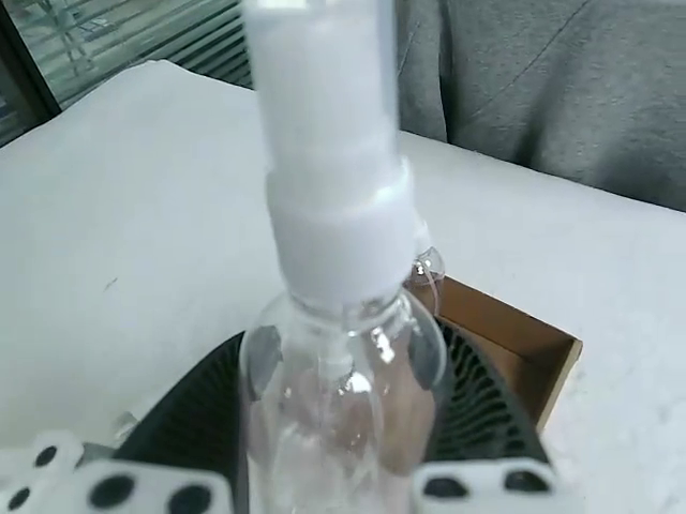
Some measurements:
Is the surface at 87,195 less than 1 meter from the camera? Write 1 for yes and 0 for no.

1

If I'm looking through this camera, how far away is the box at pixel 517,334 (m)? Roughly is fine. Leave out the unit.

0.36

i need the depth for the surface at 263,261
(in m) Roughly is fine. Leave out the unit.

0.47

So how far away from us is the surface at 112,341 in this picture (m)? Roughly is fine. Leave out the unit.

0.42

